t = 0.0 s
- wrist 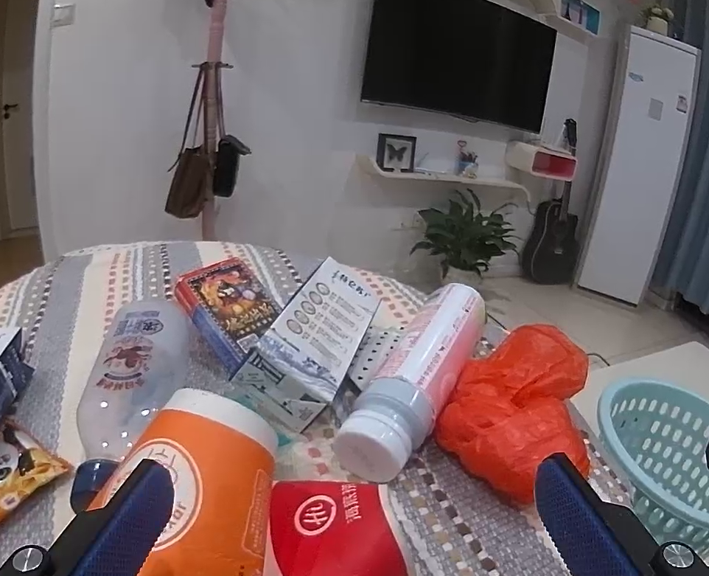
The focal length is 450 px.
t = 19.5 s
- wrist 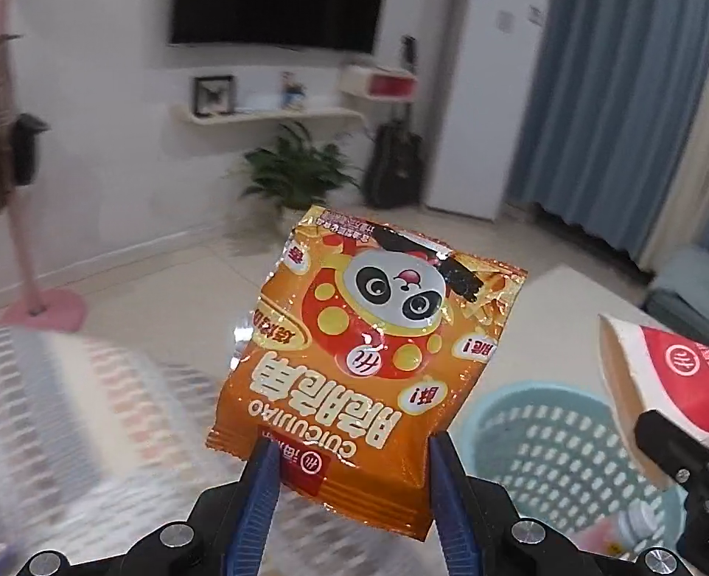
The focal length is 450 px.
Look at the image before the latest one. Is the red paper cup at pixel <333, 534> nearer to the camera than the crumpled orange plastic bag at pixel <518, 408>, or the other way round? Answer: The red paper cup.
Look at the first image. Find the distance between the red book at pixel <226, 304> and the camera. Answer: ~12.2 inches.
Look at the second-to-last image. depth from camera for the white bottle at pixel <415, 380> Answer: ~9.6 inches.
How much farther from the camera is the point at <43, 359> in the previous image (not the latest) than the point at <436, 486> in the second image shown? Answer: 7.3 inches.
